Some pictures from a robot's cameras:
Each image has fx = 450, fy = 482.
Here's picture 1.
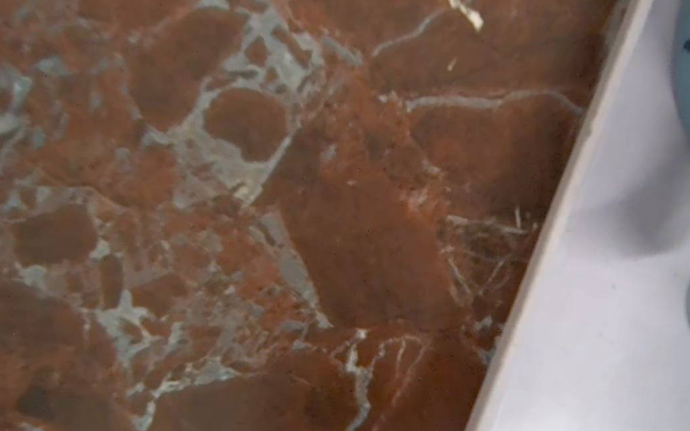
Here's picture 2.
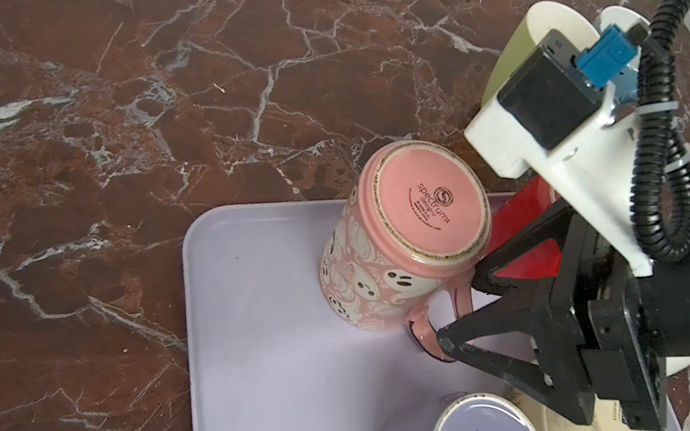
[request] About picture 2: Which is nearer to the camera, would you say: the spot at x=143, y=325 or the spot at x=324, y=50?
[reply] The spot at x=143, y=325.
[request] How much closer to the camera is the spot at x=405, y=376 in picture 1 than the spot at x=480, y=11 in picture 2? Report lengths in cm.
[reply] 44.8 centimetres.
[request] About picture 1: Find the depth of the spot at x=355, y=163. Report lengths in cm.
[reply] 11.3 centimetres.
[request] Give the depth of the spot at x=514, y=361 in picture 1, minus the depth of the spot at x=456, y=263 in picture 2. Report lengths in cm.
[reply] -14.2 centimetres.
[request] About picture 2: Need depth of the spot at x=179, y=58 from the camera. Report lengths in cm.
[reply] 41.5 centimetres.
